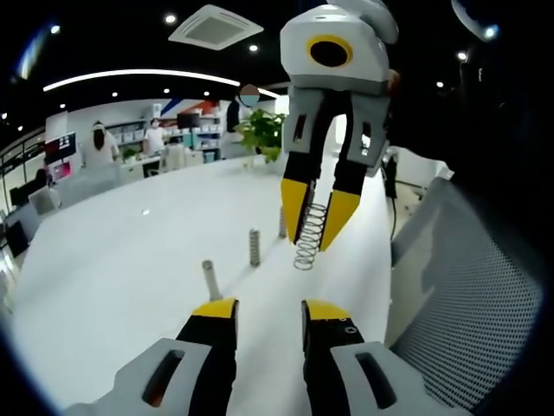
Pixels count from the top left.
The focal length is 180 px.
**Of the point at (300, 238) and the point at (127, 176), which one is farther from the camera?**
point at (127, 176)

**Need depth of the bare pin at (209, 279) from the camera. Answer in centimetres. Number only.**
17.8

**How far does the camera sit from the held spring at (307, 235) (centimetres)? Number only.**
14.3

**Of the point at (366, 334) and the sprung pin at (254, 246), which lies nearer to the camera?**
point at (366, 334)

